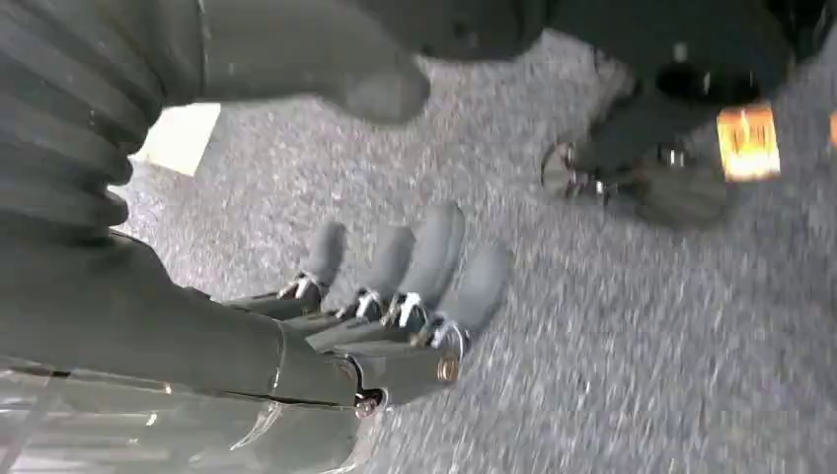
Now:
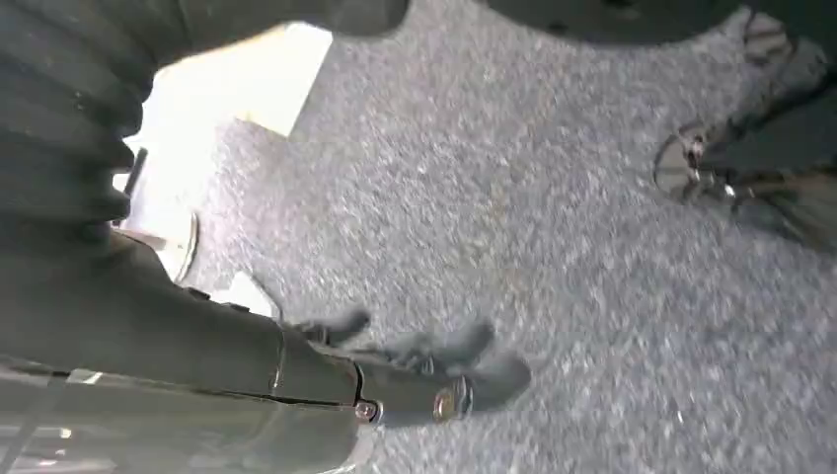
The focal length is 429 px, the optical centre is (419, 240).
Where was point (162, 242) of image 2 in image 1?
hidden
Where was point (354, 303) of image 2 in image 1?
hidden
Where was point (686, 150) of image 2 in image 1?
[562, 156]
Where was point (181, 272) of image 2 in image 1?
hidden
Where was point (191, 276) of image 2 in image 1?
hidden
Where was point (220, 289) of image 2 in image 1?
hidden
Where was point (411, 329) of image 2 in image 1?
hidden
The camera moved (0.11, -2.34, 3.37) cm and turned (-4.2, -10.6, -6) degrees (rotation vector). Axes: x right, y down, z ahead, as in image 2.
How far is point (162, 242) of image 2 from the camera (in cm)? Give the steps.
Same point in image 1: hidden, so can't triangulate
Depth by eye: about 159.7 cm
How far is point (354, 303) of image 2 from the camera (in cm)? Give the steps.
Same point in image 1: hidden, so can't triangulate
Depth by eye: about 88.4 cm
